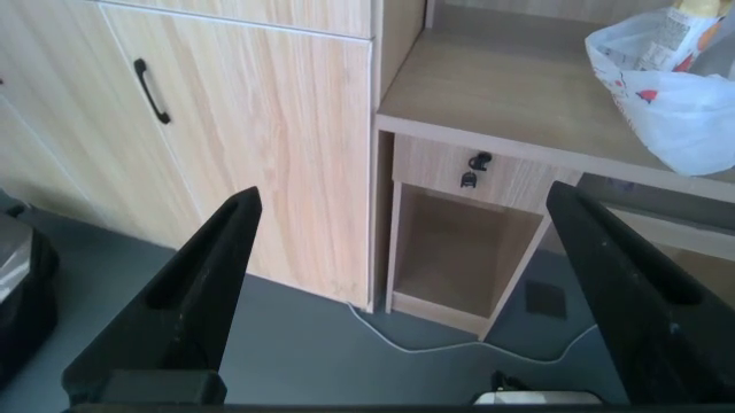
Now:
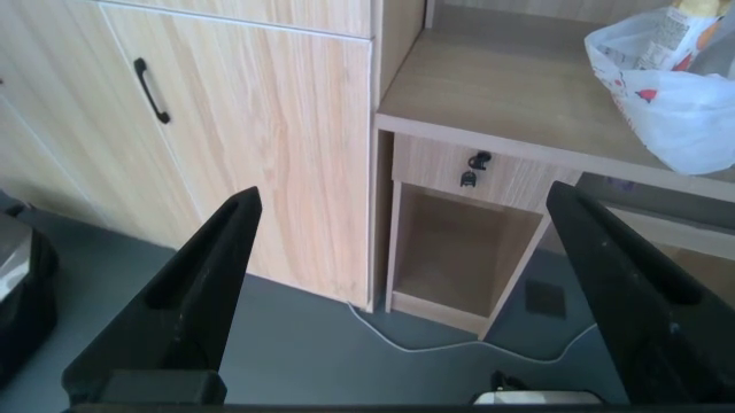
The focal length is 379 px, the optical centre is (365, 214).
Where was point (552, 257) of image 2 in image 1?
[553, 257]
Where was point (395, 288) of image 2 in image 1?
[395, 289]
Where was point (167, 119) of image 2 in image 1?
[167, 120]
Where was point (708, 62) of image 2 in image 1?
[708, 63]
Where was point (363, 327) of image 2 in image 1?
[363, 328]
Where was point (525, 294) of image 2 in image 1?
[525, 294]
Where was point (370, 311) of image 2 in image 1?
[370, 311]
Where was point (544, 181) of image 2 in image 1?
[545, 182]
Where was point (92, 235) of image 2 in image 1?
[92, 235]
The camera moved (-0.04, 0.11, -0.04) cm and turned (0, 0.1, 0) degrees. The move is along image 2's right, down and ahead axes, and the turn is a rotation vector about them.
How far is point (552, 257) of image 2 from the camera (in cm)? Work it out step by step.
Match in image 1: (553, 257)
Lens distortion: small
With the camera's turn undone = (553, 257) rotated by (0, -0.1, 0) degrees = (552, 257)
Disparity in x = 552 - 552 = 0 px, too small to triangulate
Depth by eye ~ 109.9 cm
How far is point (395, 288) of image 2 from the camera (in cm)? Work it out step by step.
Match in image 1: (395, 289)
Lens distortion: small
With the camera's turn undone = (395, 289) rotated by (0, -0.1, 0) degrees = (394, 289)
Disparity in x = 394 - 395 = -1 px, too small to triangulate
Depth by eye ~ 93.5 cm
